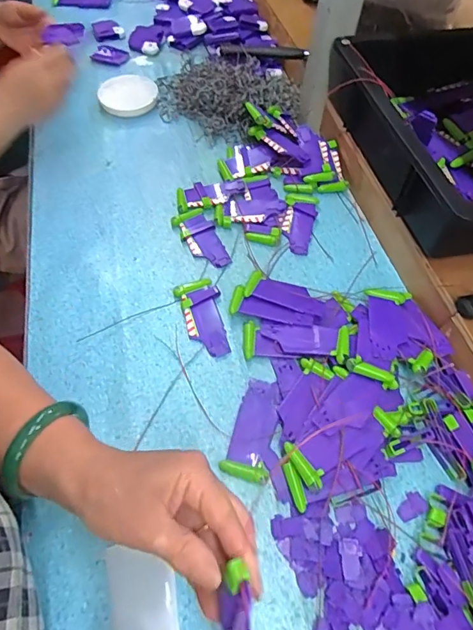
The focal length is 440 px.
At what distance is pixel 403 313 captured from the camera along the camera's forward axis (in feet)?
1.57

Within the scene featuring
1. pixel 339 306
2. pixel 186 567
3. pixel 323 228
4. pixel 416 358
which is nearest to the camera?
pixel 186 567

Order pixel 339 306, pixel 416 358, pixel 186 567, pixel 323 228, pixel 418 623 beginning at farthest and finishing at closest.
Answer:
pixel 323 228, pixel 339 306, pixel 416 358, pixel 418 623, pixel 186 567

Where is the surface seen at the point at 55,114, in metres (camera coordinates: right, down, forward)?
(-0.264, -0.293, 0.600)

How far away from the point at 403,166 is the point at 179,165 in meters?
0.32

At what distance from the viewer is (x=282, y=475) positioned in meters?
0.41

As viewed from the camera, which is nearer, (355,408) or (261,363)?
(355,408)

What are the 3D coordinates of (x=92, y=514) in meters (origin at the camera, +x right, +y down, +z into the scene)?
(-0.091, 0.122, 0.299)

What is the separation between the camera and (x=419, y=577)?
1.253 ft

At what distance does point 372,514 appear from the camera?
40.8 centimetres

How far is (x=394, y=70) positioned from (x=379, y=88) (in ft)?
0.44

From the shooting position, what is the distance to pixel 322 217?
55.8cm

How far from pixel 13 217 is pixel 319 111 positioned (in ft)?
1.67

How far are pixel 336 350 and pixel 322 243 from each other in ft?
0.51

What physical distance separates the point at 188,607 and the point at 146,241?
35.8 cm

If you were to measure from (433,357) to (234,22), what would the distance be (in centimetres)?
66.3

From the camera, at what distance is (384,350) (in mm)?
442

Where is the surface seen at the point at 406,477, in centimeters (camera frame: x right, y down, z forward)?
(15.3, 14.2, 42.5)

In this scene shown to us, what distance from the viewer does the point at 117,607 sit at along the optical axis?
1.227 feet

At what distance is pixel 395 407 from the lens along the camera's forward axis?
443 millimetres

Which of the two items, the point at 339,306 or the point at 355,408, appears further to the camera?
the point at 339,306

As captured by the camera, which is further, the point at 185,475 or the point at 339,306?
the point at 339,306

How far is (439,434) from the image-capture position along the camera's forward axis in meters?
0.42
